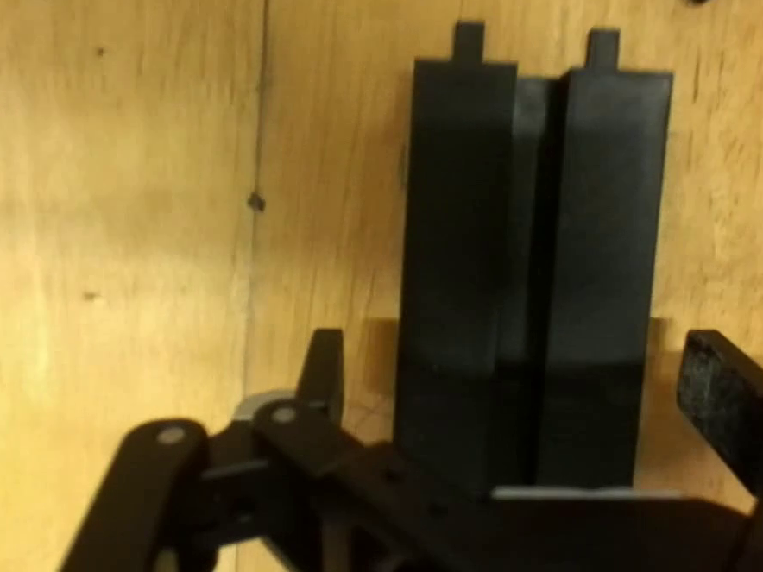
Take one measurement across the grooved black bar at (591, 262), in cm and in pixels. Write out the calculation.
Actual span ≈ 2.4 cm
Edges: (555, 259), (652, 267)
Apparent span = sqrt((652 - 555)^2 + (267 - 259)^2) = 97 px
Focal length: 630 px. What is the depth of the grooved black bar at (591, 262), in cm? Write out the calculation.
Depth = focal length * actual span / apparent span = 630 * 2.4 / 97 = 15.6 cm
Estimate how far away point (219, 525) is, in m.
0.112
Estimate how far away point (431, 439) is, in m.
0.157
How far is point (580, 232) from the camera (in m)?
0.152
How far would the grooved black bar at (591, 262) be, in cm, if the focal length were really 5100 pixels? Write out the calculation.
Depth = focal length * actual span / apparent span = 5100 * 2.4 / 97 = 126.2 cm
